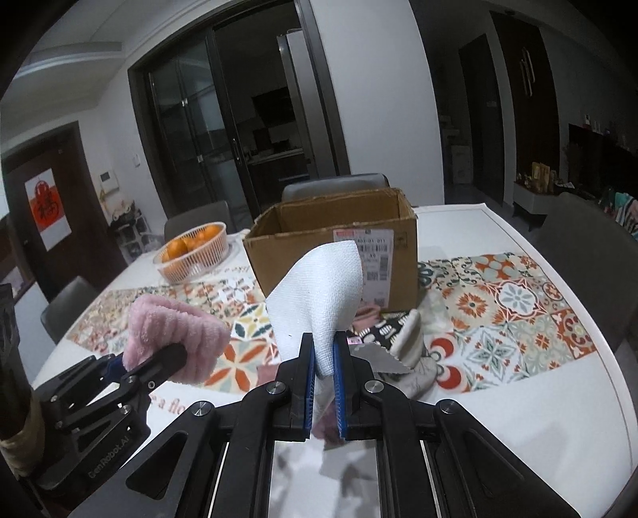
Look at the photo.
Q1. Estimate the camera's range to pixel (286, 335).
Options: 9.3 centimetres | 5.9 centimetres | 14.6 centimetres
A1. 14.6 centimetres

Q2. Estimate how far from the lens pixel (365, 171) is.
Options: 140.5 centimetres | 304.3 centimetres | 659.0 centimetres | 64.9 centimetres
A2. 140.5 centimetres

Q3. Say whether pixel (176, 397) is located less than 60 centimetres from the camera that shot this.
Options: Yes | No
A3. Yes

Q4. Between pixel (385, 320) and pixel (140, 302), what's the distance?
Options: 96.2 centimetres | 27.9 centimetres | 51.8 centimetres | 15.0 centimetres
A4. 27.9 centimetres

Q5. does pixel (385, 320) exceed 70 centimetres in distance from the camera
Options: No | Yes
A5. No

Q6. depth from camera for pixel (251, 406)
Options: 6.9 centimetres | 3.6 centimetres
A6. 6.9 centimetres

